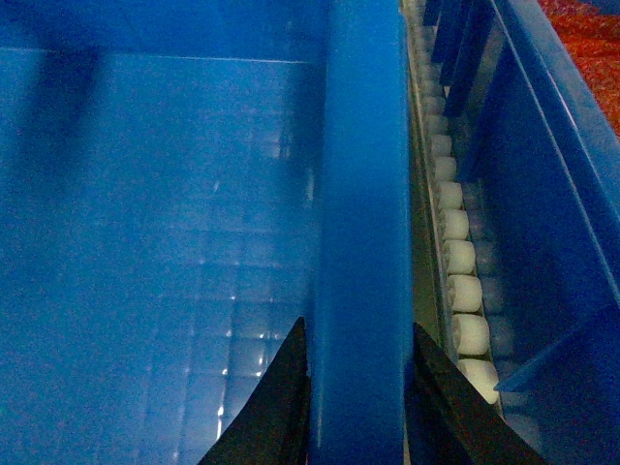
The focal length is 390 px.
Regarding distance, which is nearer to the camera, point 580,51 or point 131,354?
point 131,354

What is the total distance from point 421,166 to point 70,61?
0.281 metres

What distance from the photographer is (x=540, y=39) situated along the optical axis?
0.222m

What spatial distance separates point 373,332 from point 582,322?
0.140 metres

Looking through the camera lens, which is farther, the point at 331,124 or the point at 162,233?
the point at 162,233

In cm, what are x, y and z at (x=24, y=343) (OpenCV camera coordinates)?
(-16.4, 5.8, 21.7)

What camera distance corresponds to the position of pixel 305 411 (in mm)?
71

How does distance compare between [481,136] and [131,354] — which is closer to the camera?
[131,354]

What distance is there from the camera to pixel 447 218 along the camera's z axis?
346mm

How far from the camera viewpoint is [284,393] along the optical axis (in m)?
0.070

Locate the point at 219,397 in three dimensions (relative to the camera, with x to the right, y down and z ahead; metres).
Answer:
(-0.053, 0.085, 0.209)

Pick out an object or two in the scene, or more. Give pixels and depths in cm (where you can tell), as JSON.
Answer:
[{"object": "box", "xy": [146, 194], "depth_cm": 24.8}, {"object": "blue crate", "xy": [552, 194]}]

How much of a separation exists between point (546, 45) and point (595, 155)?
0.094 metres

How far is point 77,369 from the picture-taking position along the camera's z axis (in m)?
0.214

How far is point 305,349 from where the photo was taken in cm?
8.1

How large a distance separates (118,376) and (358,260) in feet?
0.640

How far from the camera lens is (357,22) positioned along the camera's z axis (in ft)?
0.291

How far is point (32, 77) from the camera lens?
275 mm
